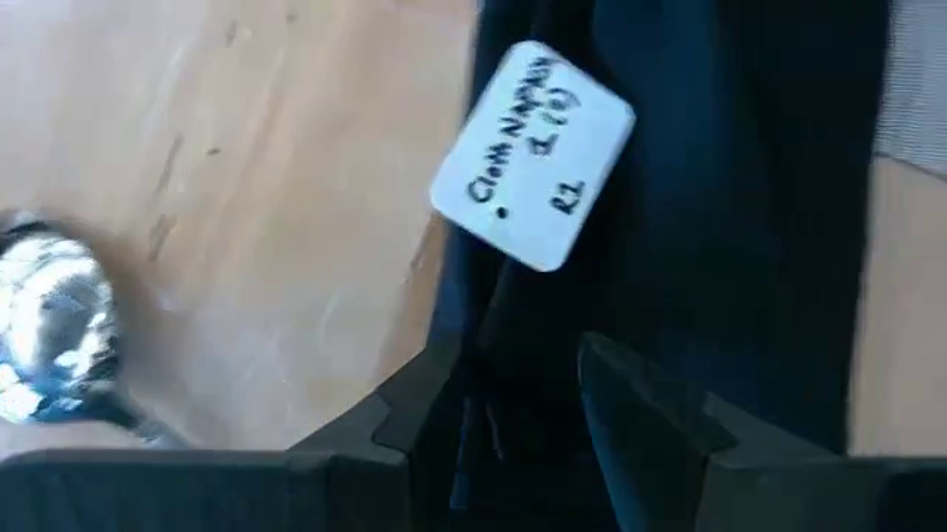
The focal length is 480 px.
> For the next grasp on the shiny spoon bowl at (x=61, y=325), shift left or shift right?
Left
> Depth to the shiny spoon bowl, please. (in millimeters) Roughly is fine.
Roughly 127 millimetres
